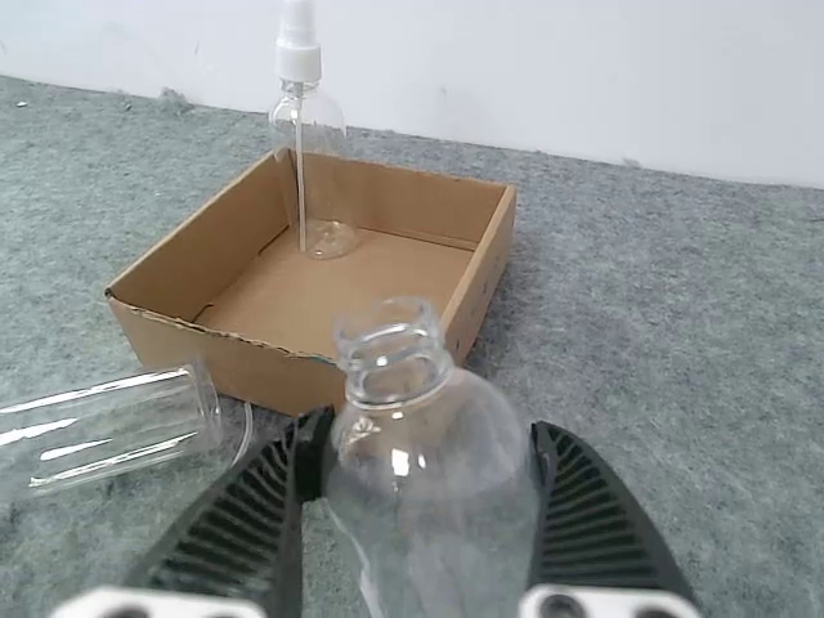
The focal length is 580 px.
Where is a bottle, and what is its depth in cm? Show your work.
Location: (430, 492)
Endpoints: (327, 457), (531, 457)
Size in pixels = 531 − 327 = 204 px
Actual size ≈ 4.1 cm
Distance = focal length × actual size ÷ size in pixels = 580 × 4.1 ÷ 204 = 11.7 cm
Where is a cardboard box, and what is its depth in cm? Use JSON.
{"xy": [224, 292], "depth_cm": 35.8}
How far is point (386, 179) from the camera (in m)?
0.365
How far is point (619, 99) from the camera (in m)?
0.431
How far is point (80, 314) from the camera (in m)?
0.343
